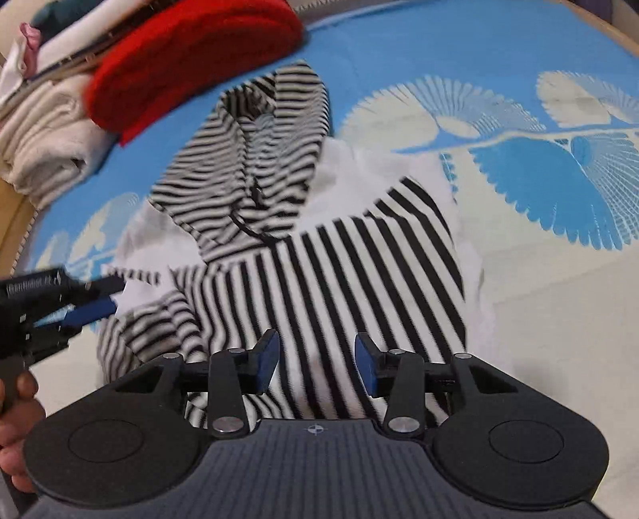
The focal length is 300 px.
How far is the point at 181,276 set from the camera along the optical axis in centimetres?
31.1

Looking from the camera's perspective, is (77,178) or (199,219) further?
(77,178)

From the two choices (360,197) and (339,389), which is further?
(360,197)

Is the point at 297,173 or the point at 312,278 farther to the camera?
the point at 297,173

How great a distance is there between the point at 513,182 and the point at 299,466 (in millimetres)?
301

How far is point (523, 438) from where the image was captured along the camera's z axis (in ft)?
0.146

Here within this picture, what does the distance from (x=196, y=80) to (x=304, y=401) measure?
0.720m

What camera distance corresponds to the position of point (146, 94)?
559 millimetres

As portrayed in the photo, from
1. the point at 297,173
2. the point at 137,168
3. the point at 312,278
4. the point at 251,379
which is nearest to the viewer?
the point at 251,379

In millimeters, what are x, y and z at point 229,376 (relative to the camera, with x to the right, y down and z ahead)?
(-25, 30, 79)

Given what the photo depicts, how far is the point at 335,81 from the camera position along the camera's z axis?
1.394 feet

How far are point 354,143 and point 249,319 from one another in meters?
0.236

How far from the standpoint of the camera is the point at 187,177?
0.377 meters

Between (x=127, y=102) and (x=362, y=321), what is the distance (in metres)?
0.770

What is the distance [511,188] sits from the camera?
9.38 inches

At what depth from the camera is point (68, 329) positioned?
0.194 meters

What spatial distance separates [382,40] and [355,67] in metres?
0.125

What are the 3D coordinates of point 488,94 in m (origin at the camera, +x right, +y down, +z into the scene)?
(0.230, -0.235, 0.303)

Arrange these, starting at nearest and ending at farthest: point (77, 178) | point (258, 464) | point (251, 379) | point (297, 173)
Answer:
point (258, 464)
point (251, 379)
point (297, 173)
point (77, 178)

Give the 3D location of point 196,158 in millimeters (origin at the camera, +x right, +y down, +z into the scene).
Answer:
(-183, -167, 404)

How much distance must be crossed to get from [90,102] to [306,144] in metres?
0.669

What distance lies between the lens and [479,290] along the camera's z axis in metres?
0.206

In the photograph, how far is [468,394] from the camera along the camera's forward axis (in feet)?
0.213
